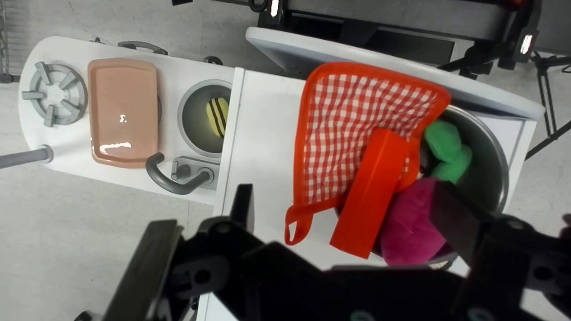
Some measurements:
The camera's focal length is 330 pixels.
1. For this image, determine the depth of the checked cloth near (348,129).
23.8cm.
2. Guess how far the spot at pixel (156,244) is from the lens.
10.4cm.
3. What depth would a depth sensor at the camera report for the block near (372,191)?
23.4cm.
